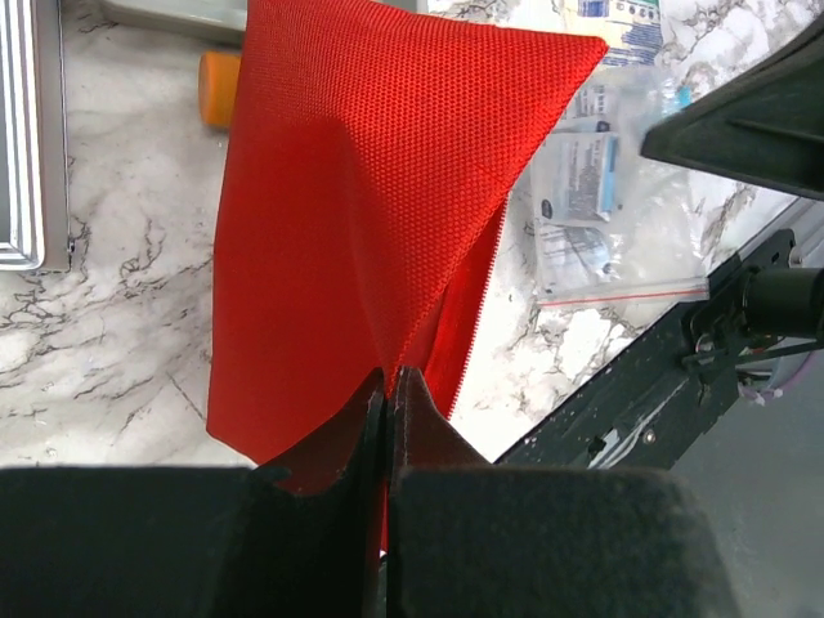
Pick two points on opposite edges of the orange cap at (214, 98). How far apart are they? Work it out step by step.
True size ≈ 2.8 cm
Edge pixels: (211, 125), (221, 52)
Apparent size = √((221 − 211)² + (125 − 52)²) = 74 px
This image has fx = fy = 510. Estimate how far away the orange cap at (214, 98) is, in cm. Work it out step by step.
Depth = focal length × true size / apparent size = 510 × 2.8 / 74 = 19.3 cm
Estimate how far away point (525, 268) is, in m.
0.33
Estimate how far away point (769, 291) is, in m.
0.44
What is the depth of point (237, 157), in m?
0.16
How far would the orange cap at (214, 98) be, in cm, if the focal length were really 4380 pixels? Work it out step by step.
Depth = focal length × true size / apparent size = 4380 × 2.8 / 74 = 165.7 cm
